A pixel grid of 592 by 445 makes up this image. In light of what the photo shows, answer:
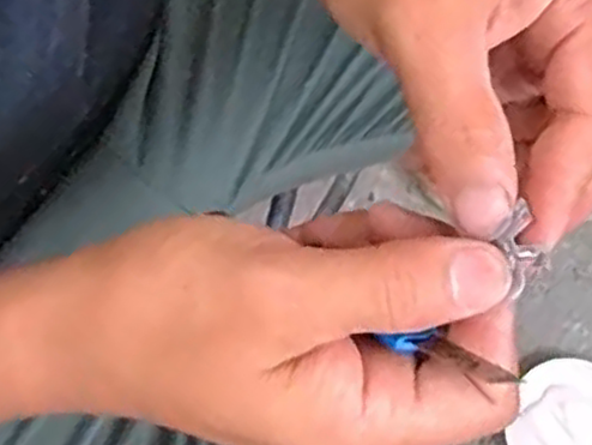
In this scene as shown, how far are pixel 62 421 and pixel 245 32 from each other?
0.174 m

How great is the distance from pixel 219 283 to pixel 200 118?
0.601 ft

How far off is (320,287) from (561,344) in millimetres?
555

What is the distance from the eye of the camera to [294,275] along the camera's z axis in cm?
20.2

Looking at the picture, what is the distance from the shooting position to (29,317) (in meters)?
0.224

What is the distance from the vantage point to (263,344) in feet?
0.663

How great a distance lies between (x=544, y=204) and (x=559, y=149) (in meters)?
0.015

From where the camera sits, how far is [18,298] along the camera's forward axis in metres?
0.230

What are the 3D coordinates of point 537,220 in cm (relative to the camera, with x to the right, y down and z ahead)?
(6.2, -0.1, 21.2)

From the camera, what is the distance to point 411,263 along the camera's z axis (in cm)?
20.5

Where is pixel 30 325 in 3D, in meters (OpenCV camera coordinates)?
(-0.066, 0.025, 0.223)

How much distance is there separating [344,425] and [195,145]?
0.650 feet

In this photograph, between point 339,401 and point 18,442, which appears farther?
point 18,442

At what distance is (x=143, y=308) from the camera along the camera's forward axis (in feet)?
0.696

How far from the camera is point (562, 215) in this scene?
0.691ft

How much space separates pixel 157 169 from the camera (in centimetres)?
37.5

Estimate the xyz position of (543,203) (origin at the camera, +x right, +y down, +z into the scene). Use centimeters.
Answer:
(6.3, -0.5, 21.1)

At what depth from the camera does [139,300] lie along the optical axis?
0.698 feet

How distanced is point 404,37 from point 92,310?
0.333 ft
